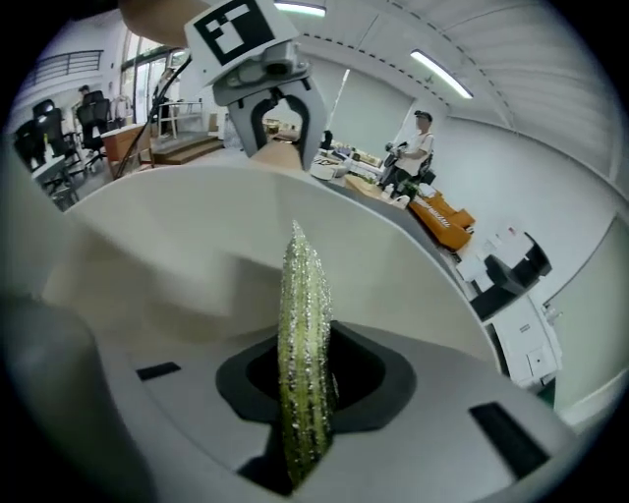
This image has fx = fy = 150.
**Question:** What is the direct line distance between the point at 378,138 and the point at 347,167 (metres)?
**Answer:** Straight line: 1.41 metres.

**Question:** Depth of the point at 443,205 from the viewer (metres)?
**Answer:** 2.57 metres from the camera.

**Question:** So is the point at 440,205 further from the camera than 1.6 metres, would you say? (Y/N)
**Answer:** Y

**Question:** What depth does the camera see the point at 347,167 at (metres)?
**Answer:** Looks like 3.19 metres.

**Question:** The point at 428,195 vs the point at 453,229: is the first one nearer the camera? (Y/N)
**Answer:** N

